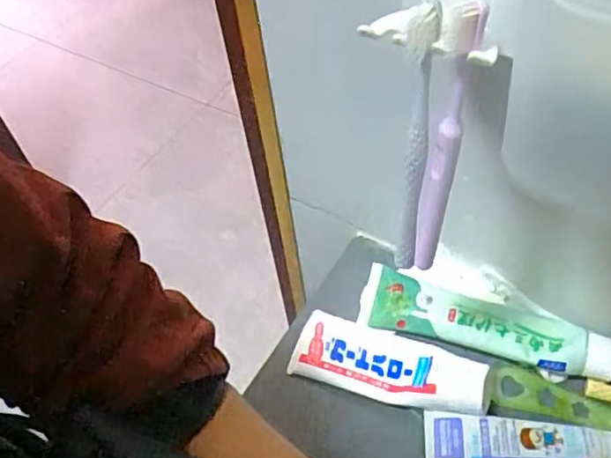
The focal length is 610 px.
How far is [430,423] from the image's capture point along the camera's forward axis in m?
0.463

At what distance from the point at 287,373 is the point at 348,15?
0.924ft

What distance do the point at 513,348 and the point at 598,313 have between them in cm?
7.3

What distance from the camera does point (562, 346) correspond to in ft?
1.558

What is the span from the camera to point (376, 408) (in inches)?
18.78

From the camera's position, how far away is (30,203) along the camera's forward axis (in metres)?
0.294

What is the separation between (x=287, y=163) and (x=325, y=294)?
5.27 inches

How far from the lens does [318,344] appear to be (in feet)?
1.679

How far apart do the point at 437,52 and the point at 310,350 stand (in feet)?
1.020

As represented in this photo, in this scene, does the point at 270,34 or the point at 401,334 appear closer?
the point at 270,34

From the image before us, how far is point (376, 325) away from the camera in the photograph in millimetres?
514

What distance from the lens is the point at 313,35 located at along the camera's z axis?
434mm

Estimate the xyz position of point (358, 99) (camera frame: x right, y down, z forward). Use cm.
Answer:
(4.2, -10.3, 48.0)

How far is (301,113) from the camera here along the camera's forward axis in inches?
20.41

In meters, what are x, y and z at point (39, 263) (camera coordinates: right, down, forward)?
(-0.132, 0.017, 0.306)

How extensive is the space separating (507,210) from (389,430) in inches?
7.23

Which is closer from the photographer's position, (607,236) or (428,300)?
(607,236)

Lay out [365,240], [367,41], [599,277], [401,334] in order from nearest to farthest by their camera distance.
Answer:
[367,41] < [599,277] < [401,334] < [365,240]

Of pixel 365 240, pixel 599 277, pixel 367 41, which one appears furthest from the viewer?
pixel 365 240

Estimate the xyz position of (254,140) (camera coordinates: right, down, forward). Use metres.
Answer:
(-0.047, -0.083, 0.565)

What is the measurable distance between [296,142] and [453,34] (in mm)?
311

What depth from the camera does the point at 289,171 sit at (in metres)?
0.580

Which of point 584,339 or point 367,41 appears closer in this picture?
point 367,41
